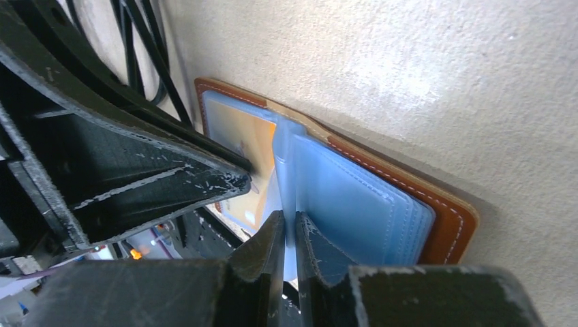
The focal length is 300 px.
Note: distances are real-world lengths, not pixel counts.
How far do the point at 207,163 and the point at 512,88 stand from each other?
0.121m

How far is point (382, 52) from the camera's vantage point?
94 millimetres

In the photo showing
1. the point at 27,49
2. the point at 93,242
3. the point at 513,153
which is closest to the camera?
the point at 513,153

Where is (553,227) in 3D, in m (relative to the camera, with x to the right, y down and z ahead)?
(0.072, 0.017, 0.082)

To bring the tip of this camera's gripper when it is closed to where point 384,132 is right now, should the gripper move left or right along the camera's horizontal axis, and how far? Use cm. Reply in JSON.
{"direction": "right", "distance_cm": 3.4}

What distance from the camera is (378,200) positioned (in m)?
0.109

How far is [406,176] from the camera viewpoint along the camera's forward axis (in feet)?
0.340

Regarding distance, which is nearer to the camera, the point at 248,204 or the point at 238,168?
the point at 238,168

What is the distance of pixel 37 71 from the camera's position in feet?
0.330

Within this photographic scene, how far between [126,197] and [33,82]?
61 mm

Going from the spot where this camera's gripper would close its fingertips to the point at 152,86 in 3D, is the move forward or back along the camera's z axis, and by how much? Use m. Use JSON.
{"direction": "forward", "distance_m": 0.084}

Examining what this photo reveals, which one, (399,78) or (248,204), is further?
(248,204)

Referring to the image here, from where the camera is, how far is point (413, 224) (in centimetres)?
10.2

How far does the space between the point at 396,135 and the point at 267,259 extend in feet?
0.199

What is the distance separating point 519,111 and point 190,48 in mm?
164

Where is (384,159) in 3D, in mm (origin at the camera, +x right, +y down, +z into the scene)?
(34, -3, 111)

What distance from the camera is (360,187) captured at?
0.375 ft

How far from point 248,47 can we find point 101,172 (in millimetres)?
88

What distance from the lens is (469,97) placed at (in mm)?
82

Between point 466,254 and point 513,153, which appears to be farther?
point 466,254

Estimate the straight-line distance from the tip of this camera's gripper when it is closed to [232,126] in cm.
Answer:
6.2

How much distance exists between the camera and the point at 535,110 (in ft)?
0.241

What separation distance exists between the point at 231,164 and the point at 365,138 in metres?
0.070

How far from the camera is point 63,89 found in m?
0.107

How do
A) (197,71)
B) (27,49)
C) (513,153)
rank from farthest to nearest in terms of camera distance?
(197,71)
(27,49)
(513,153)

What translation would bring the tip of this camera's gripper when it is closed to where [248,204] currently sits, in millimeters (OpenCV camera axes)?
(-28, -3, 42)

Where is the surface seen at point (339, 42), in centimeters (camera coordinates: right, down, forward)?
(1.6, -4.4, 10.3)
